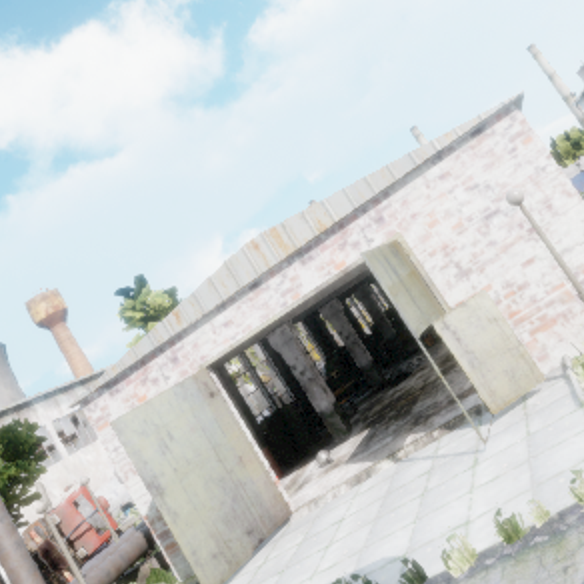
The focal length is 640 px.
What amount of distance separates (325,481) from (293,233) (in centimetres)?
633

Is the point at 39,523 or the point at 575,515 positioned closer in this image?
the point at 575,515

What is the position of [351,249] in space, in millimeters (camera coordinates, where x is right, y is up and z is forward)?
(1333, 1015, 14059)

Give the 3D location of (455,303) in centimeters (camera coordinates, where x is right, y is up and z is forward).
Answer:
(348, -17, 1349)

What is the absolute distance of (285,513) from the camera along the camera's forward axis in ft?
49.6

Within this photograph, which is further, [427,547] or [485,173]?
[485,173]

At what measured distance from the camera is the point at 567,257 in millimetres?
12651

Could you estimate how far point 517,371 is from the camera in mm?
12148

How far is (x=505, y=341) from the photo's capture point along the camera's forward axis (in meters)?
12.2

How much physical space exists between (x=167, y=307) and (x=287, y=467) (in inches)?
434

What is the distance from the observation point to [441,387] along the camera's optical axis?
18.1 metres

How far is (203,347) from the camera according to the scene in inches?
610

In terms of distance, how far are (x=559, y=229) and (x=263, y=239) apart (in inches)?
248

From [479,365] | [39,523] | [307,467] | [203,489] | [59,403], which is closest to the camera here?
[479,365]

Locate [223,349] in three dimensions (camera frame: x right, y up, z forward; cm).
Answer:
(-158, -125, 1534)

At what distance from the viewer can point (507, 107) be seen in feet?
41.5

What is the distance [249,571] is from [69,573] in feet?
57.1

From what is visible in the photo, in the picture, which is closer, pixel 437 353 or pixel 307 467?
pixel 307 467

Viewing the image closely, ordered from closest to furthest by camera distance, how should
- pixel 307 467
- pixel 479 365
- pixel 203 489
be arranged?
pixel 479 365 < pixel 203 489 < pixel 307 467

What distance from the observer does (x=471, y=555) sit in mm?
7752

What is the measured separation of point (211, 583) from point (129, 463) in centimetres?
434

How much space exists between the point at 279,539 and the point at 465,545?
290 inches

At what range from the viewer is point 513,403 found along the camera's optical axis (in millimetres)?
12691
